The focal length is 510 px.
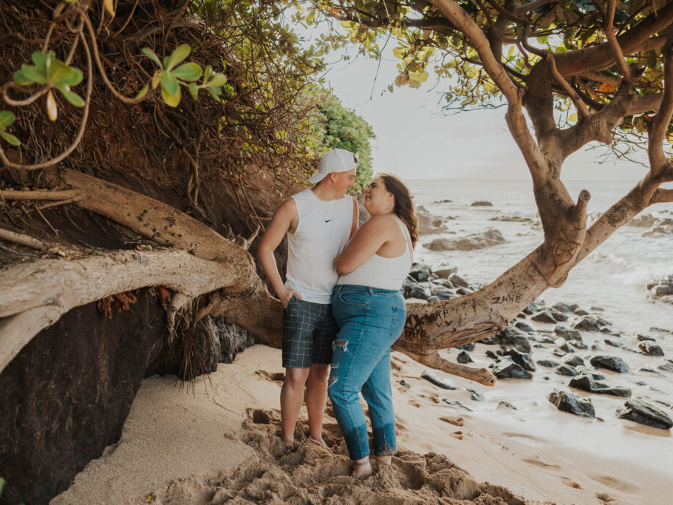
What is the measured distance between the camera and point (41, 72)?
1.26 metres

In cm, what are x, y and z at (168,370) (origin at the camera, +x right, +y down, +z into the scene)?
(-137, 96, 419)

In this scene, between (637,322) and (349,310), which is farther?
(637,322)

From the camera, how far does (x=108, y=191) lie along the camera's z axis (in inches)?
132

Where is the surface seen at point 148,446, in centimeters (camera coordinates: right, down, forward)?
(-117, 120, 319)

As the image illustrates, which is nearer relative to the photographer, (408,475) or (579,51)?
(408,475)

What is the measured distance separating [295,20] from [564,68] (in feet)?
7.69

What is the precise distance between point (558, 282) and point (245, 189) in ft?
9.73

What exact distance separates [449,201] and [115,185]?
4344 centimetres

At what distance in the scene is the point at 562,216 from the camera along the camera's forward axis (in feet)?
12.4

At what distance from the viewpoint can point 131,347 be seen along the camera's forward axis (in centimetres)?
332

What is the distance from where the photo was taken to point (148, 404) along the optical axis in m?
3.67

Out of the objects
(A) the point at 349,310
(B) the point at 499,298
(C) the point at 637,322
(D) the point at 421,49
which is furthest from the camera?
(C) the point at 637,322

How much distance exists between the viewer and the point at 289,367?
3.38 meters

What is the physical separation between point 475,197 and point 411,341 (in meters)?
52.4

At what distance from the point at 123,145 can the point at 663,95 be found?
12.7 feet

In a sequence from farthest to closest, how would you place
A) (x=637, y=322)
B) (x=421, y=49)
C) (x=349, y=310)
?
(x=637, y=322) > (x=421, y=49) > (x=349, y=310)

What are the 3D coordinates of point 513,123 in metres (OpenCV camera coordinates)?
(1.31, -0.95, 3.77)

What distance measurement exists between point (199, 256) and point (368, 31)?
2608 mm

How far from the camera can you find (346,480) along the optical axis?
3.05 meters

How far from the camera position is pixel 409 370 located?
657cm

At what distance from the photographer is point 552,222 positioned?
3.87m

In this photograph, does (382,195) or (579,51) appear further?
(579,51)
